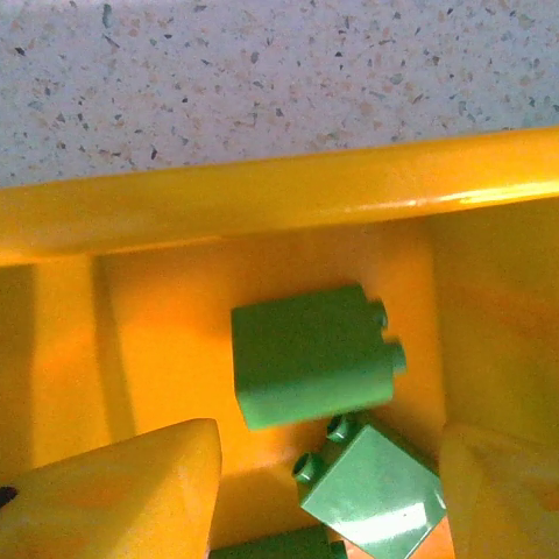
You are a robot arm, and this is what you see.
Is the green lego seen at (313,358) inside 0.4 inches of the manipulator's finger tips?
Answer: No.
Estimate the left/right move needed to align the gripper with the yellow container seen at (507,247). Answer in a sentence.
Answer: Measured left/right from the fingertips, the yellow container seen at (507,247) sits 1.4 inches to the right.
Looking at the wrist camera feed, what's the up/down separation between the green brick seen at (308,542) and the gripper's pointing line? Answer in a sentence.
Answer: The tool-frame vertical offset from the gripper line to the green brick seen at (308,542) comes out to 2.6 inches down.
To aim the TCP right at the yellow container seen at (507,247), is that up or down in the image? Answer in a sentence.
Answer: Aiming the end effector at the yellow container seen at (507,247) requires, in the camera image, a move up.
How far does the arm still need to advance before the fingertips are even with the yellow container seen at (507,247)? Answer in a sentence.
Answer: Projected onto the approach axis, the distance from the fingertips to the yellow container seen at (507,247) comes to 0.8 inches.
